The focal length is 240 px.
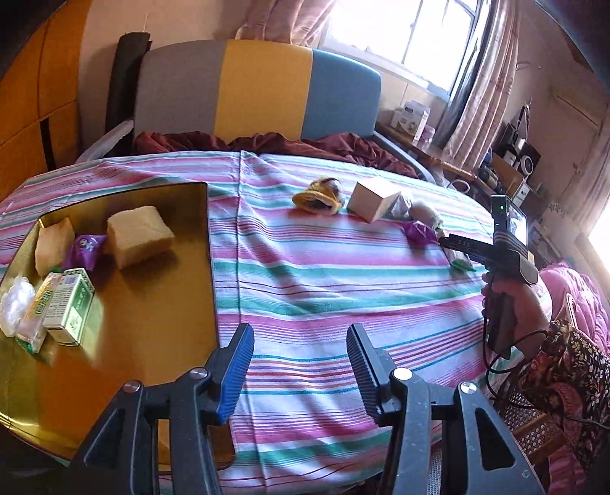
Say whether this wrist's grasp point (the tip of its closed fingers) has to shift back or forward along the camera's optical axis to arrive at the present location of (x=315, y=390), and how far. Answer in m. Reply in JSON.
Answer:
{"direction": "forward", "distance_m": 0.035}

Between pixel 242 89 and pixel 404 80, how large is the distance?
1087 millimetres

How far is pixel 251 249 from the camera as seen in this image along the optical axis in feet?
0.847

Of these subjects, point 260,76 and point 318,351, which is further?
point 260,76

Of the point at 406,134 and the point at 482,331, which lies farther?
the point at 406,134

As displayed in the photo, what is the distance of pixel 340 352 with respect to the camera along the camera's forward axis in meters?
0.193

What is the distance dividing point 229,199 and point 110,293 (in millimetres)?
197

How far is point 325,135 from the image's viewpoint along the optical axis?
946mm

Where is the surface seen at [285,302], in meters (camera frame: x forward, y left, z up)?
(0.224, 0.014, -0.036)

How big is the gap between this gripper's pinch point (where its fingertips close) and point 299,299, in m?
0.095

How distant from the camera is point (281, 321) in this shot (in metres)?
0.206

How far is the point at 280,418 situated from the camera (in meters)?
0.144

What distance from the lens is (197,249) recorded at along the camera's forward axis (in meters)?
0.247

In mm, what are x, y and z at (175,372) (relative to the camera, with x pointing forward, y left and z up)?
(155, 99, -85)

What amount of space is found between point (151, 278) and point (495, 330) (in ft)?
1.379

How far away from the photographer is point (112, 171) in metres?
0.326

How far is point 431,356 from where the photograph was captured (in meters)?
0.206

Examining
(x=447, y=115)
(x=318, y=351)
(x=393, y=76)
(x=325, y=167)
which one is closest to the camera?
(x=318, y=351)

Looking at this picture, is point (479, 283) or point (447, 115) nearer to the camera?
point (479, 283)

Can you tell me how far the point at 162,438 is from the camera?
0.372ft

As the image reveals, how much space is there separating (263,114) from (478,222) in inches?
35.28

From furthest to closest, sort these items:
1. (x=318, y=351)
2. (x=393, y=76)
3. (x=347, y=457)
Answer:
(x=393, y=76), (x=318, y=351), (x=347, y=457)

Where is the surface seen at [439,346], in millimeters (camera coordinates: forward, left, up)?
(217, -157, -90)

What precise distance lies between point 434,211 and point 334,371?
35.8 cm

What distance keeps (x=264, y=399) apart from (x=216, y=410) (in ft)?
0.336

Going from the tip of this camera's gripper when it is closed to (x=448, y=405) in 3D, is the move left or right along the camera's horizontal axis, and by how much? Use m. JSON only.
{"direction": "right", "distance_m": 0.053}

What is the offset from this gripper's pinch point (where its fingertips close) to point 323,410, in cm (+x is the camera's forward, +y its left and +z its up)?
(2.5, -1.8, -7.7)
